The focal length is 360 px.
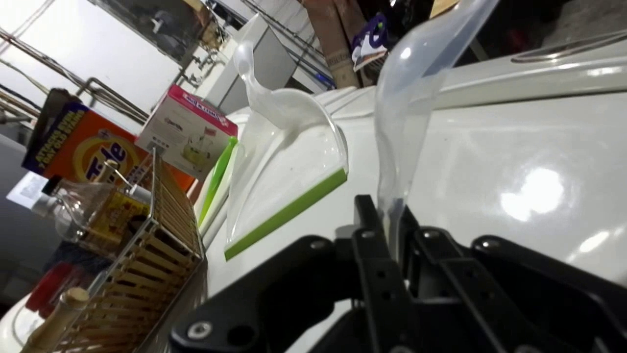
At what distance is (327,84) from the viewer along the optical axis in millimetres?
2542

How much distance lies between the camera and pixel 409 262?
13.6 cm

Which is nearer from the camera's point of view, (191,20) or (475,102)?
(475,102)

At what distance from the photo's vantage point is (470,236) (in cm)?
20.0

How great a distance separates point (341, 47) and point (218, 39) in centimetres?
78.7

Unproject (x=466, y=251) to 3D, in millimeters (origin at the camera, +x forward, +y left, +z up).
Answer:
(124, -52, -25)

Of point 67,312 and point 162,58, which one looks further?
point 162,58

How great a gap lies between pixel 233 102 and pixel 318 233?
171.0 cm

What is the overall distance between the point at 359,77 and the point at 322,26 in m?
0.408

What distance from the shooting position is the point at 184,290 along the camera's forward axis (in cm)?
48.0

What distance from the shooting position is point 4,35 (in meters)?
1.744

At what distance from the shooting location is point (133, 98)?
2.037 meters

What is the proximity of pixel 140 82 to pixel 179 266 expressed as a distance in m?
1.929

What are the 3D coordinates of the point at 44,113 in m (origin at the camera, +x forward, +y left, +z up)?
(0.663, 0.500, 0.120)

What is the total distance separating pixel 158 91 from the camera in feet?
6.916

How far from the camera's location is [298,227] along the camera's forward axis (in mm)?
350

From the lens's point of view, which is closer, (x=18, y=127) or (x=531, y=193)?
(x=531, y=193)
